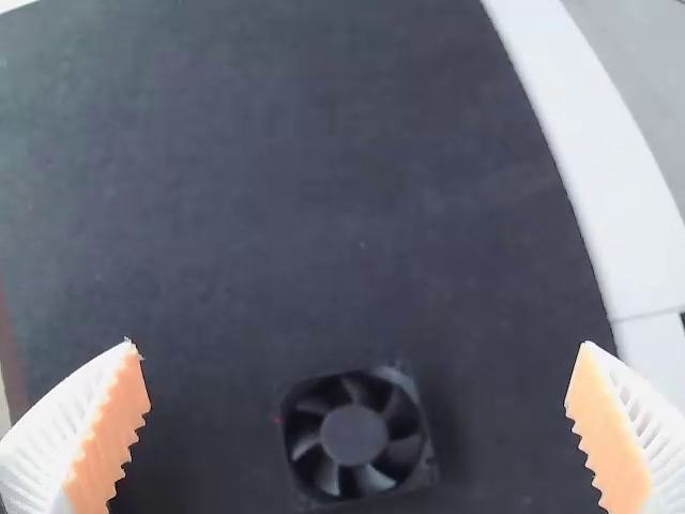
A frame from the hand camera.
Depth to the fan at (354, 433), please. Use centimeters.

The camera is 37.0 cm from the fan at (354, 433).

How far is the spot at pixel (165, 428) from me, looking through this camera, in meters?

It's roughly 0.398 m from the lens.

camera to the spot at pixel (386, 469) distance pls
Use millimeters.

359 mm.

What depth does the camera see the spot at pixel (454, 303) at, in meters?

Roughly 0.447 m from the viewpoint.

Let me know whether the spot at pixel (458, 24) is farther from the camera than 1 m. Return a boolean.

False

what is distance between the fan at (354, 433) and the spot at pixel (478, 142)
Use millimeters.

Around 299 mm, point to point.

